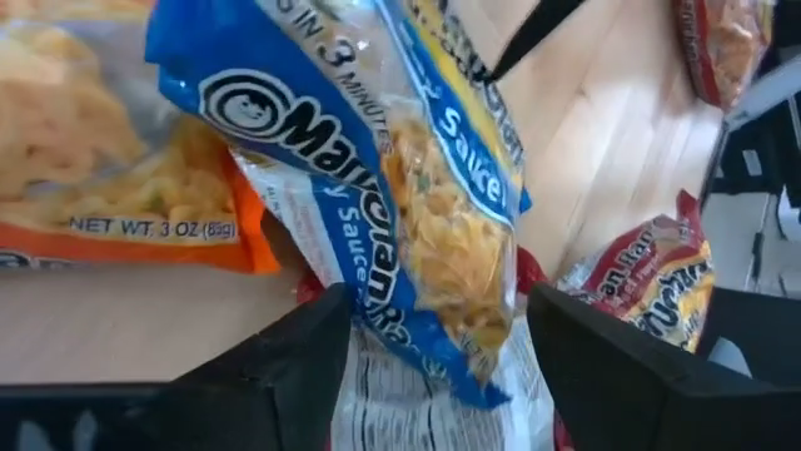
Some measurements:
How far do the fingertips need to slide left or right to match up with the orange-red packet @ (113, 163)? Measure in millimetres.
Around 69mm left.

